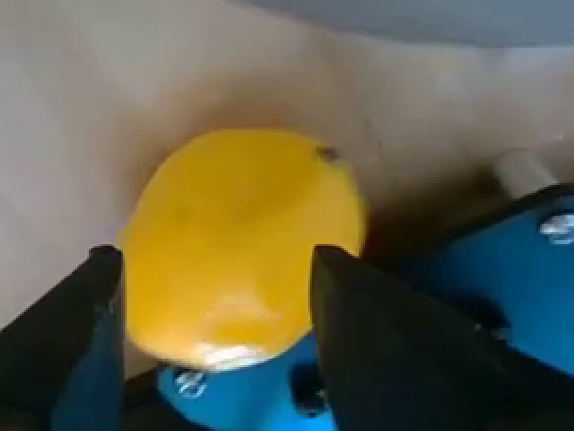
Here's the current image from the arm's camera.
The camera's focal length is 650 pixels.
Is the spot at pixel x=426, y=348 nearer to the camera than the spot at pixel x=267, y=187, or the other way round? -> The spot at pixel x=426, y=348.
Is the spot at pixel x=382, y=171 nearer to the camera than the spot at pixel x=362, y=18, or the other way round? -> The spot at pixel x=362, y=18.
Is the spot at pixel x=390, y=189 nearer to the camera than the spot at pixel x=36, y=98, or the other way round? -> The spot at pixel x=36, y=98.
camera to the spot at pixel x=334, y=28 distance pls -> 149 millimetres.
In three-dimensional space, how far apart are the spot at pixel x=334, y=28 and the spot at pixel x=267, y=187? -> 42 millimetres.
